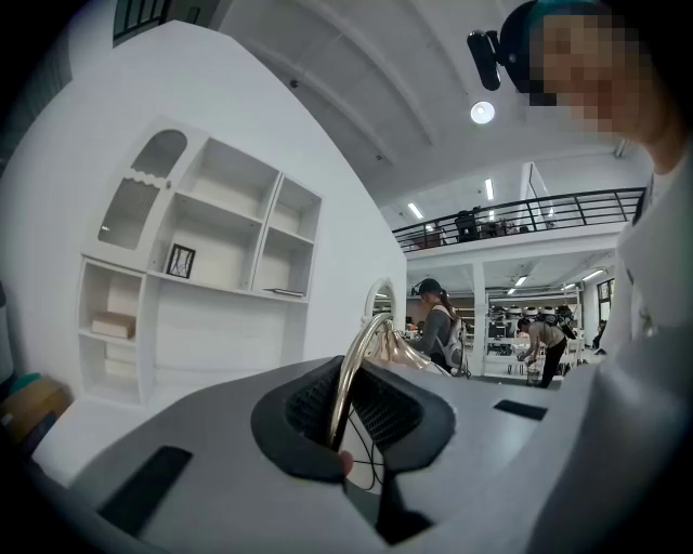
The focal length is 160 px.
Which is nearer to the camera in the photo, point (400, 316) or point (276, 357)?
point (276, 357)

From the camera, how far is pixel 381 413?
0.076 m

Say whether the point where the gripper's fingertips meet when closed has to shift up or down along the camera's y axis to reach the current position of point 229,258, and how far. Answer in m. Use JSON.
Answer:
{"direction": "up", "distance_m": 0.151}

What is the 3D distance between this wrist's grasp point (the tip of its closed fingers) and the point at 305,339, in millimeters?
789

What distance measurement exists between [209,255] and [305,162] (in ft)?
3.320

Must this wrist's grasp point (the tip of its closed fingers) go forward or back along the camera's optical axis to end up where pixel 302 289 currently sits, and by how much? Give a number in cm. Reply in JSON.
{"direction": "forward", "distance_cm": 75.6}

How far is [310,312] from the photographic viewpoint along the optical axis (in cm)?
84.5

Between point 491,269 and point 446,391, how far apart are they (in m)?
4.833

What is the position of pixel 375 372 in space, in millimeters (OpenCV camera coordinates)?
(16, 57, 87)

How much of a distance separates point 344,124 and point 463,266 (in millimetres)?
4973

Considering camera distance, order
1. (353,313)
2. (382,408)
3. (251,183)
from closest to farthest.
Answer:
1. (382,408)
2. (251,183)
3. (353,313)

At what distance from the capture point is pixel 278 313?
0.961 metres

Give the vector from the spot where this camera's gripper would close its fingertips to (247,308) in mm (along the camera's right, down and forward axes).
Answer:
(-570, 131, 717)

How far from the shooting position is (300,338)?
831 mm

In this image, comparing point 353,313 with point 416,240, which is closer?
point 353,313

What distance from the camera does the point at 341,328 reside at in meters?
1.328

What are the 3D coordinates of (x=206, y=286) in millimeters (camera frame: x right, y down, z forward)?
(-532, 38, 504)

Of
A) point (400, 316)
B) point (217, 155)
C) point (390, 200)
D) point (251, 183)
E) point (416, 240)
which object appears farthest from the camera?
point (390, 200)

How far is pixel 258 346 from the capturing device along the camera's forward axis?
2.764ft

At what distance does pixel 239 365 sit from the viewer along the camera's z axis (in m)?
0.750

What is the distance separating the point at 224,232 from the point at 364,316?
131.9 centimetres

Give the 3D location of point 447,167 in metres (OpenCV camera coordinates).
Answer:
(3.191, -3.484, 4.160)

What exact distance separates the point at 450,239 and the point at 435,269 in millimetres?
1047

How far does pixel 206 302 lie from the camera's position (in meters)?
0.673

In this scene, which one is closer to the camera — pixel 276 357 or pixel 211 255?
pixel 211 255

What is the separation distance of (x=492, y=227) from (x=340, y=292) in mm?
4701

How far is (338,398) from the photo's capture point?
0.088 m
